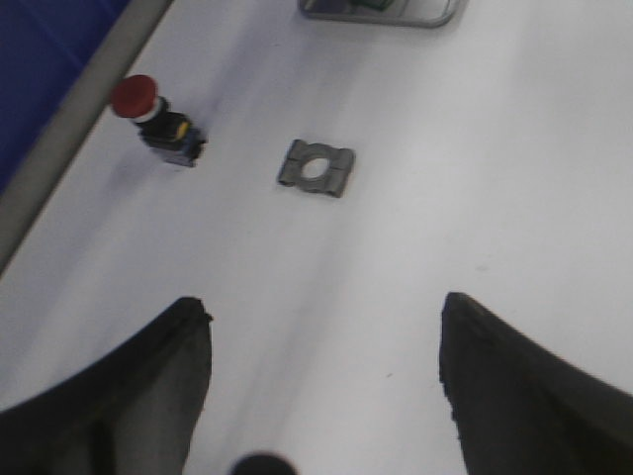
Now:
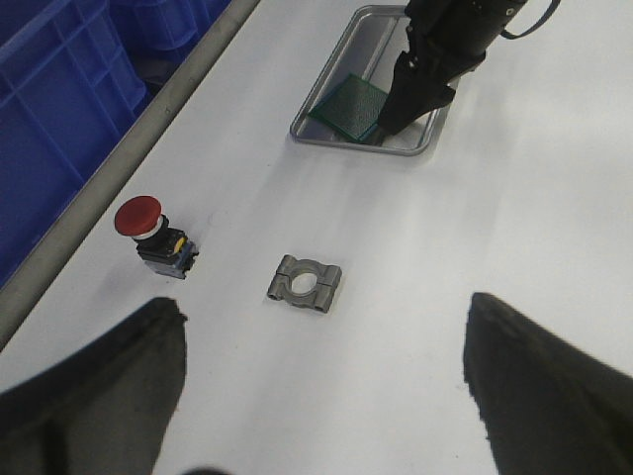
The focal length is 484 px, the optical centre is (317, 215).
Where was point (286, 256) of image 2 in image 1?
[296, 141]
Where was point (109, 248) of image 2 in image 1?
[116, 137]
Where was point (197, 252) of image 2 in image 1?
[204, 140]
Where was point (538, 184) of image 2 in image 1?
[577, 53]
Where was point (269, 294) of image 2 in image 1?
[279, 180]
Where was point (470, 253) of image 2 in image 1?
[495, 132]
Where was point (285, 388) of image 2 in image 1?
[297, 271]
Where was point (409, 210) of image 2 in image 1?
[431, 87]
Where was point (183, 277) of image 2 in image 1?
[191, 165]
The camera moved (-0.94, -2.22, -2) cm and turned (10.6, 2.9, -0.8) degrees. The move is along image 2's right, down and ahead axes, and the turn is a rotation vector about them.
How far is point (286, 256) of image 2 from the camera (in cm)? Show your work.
Match in image 1: (296, 141)
Lens distortion: small
Corrected for the turn = (296, 141) rotated by (-10.6, -2.9, 0.8) degrees = (272, 231)
Shift in y = 231 - 256 = -25 px
Pixels from centre = 231 - 215 = 16 px
Depth = (focal length * move down - pixels from centre * move ahead) / shift = (484 * (-2.22) - 16 * (-2)) / (-25) = (-1074.48 - (-32)) / (-25) = -1042.48 / (-25) = 41.7 cm
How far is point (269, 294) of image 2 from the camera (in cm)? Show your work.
Match in image 1: (279, 180)
Lens distortion: small
Corrected for the turn = (279, 180) rotated by (-10.6, -2.9, 0.8) degrees = (254, 269)
Shift in y = 269 - 294 = -25 px
Pixels from centre = 269 - 215 = 54 px
Depth = (focal length * move down - pixels from centre * move ahead) / shift = (484 * (-2.22) - 54 * (-2)) / (-25) = (-1074.48 - (-108)) / (-25) = -966.48 / (-25) = 38.7 cm
